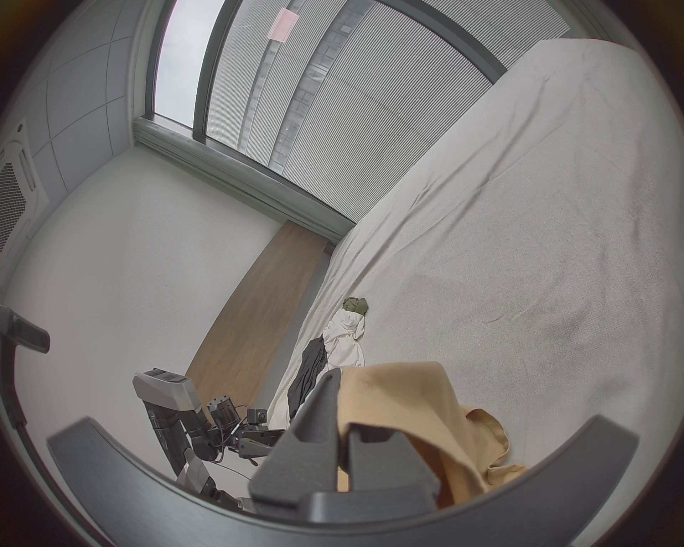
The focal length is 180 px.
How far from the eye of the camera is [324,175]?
1266mm

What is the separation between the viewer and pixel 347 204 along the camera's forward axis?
138.9cm

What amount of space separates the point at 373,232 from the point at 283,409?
2.998ft

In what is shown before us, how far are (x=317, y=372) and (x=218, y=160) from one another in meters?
1.588

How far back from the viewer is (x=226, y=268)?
1.122m

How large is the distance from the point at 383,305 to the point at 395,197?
63.7 cm

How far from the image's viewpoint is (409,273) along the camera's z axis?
1.485ft

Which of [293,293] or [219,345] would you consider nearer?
[219,345]

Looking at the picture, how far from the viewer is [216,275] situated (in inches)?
41.99

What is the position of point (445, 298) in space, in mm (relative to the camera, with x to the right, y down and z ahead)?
(192, 46, 312)

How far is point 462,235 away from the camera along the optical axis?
0.342 metres

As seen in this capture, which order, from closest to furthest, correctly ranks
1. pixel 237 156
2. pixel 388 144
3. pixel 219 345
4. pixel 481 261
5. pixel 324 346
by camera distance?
pixel 481 261 < pixel 324 346 < pixel 219 345 < pixel 388 144 < pixel 237 156

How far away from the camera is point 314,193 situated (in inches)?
55.11

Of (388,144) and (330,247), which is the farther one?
(330,247)

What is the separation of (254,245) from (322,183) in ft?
2.289

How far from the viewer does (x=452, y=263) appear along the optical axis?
333 mm

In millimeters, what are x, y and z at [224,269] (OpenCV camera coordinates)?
(-783, -35, 1118)

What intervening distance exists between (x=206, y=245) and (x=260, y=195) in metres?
0.555

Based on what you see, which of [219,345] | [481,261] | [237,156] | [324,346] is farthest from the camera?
[237,156]

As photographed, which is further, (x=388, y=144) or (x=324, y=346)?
(x=388, y=144)

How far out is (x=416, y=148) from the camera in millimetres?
948

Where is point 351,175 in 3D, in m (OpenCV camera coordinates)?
(0.070, -0.699, 1.212)

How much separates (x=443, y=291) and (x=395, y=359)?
0.164 metres
